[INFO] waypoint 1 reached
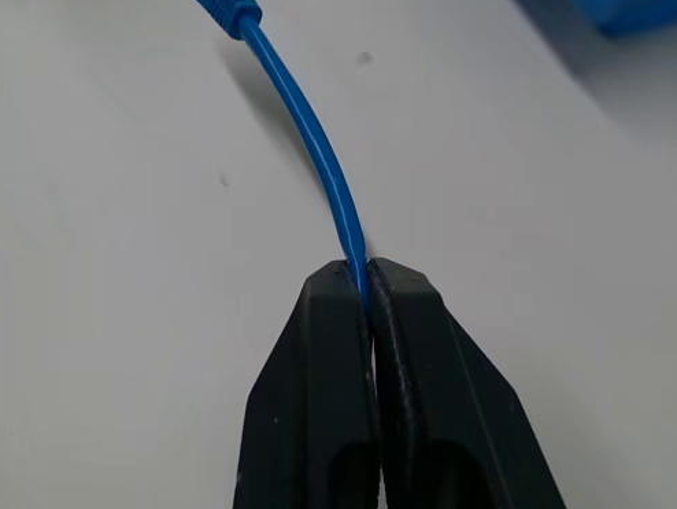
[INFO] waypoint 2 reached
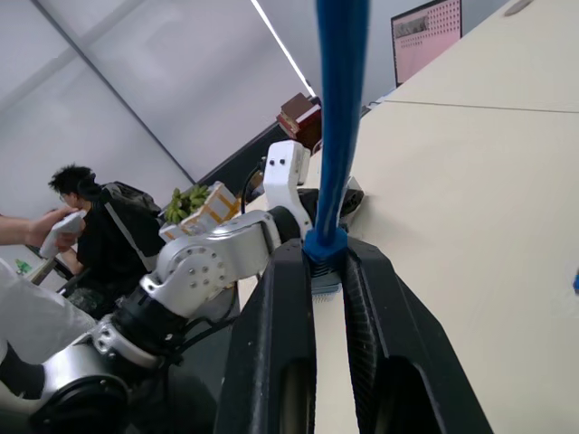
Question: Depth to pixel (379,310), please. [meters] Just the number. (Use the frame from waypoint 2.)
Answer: 0.065

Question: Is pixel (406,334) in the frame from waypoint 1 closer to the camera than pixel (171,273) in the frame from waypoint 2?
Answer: yes

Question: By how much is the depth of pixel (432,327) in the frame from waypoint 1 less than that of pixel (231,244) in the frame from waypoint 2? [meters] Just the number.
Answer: 0.229

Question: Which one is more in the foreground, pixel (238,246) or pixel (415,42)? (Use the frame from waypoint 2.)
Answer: pixel (238,246)

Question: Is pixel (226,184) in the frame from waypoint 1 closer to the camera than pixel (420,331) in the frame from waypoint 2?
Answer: no

